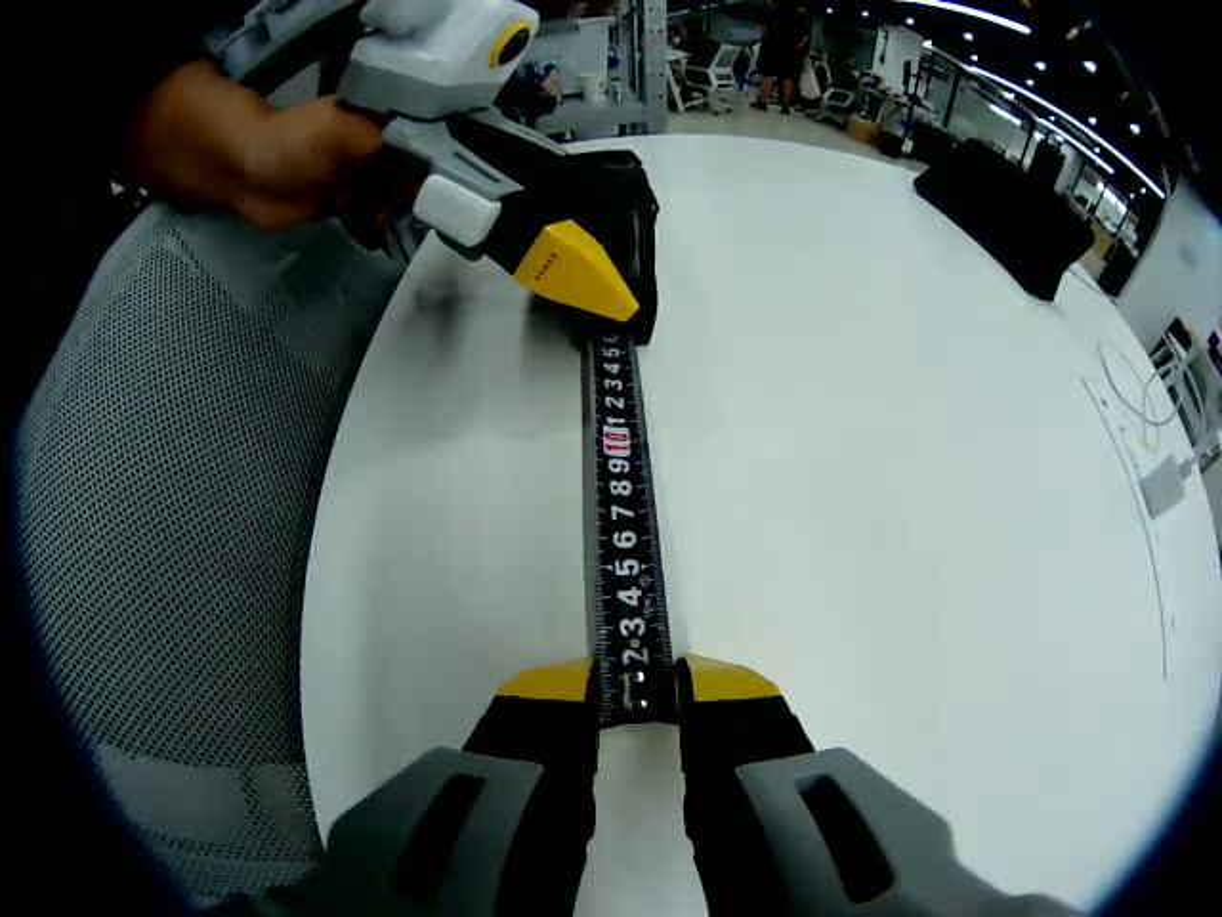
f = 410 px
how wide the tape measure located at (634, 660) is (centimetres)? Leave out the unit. 2.2
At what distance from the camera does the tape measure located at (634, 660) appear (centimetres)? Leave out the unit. 11.1
